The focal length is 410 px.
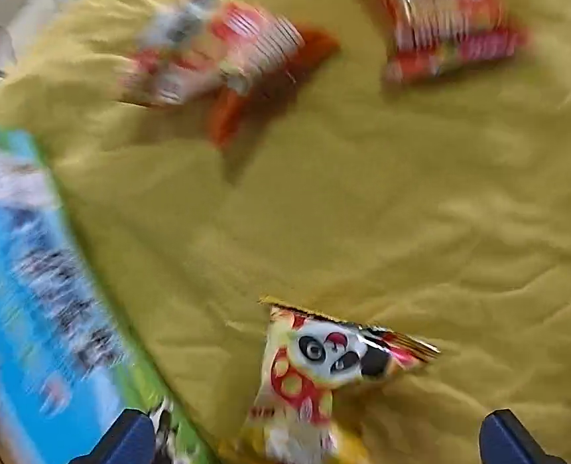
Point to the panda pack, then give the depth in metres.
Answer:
[317,394], 0.147 metres

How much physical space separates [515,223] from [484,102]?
0.06 m

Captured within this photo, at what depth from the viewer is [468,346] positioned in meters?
0.16

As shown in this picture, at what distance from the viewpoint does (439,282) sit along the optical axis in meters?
0.17

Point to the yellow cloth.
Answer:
(545, 242)

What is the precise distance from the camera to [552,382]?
151mm

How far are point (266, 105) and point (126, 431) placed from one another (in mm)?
153

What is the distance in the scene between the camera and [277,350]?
159 mm

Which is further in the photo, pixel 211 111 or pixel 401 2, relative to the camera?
pixel 211 111

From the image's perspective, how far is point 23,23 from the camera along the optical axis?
0.67 m

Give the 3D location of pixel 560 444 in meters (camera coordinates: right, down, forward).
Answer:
(0.136, 0.101, 0.146)

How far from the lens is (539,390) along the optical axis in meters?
0.15

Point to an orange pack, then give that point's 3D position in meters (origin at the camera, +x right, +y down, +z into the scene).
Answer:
(218, 48), at (-0.031, -0.083, 0.168)

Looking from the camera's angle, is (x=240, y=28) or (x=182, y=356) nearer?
(x=240, y=28)

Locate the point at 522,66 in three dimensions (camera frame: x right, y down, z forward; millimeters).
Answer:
(111, -84, 161)

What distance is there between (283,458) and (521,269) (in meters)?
0.13

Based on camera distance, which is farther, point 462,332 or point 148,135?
point 148,135

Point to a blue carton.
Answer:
(48, 320)

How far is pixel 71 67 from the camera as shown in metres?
0.22

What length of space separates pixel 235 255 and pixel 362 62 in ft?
0.36

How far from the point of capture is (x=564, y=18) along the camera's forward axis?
154 millimetres
